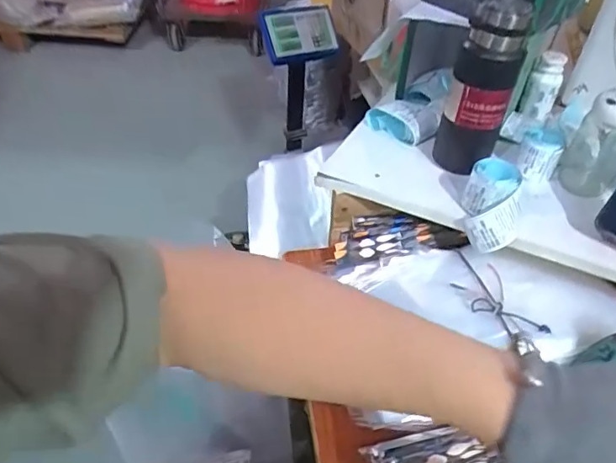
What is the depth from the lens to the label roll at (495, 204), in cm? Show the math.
Edges: (493, 156), (488, 253)
True size across the view ≈ 12.4 cm
Apparent size = √((493 - 488)² + (253 - 156)²) = 97 px
Focal length ≈ 490 px
Depth = focal length × true size / apparent size = 490 × 12.4 / 97 = 62.6 cm
